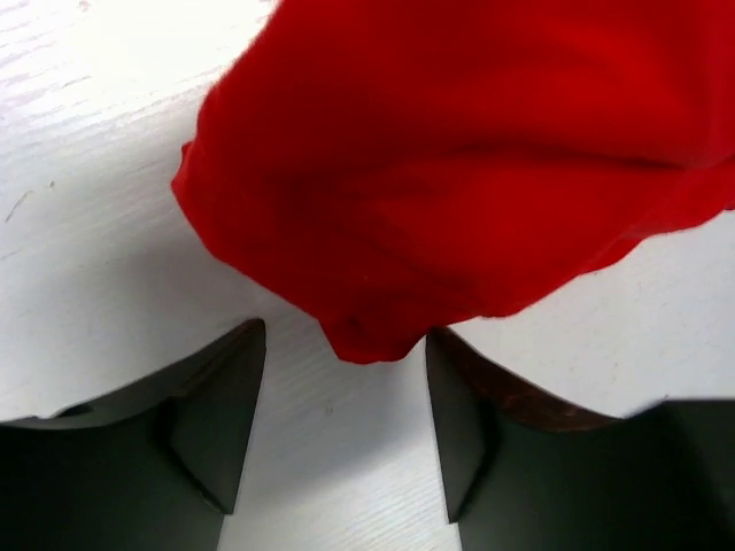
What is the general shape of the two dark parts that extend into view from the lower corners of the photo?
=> Tapered, wedge-like
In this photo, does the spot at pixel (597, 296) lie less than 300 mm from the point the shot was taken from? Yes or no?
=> Yes
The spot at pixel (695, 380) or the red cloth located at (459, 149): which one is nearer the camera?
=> The red cloth located at (459, 149)
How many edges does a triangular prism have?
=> Nine edges
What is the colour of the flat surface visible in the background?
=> The surface is white to pale grey.
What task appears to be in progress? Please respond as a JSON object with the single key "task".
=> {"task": "grasping or handling a cloth"}
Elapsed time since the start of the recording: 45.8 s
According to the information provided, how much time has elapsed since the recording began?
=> The elapsed time is 45.8 seconds.
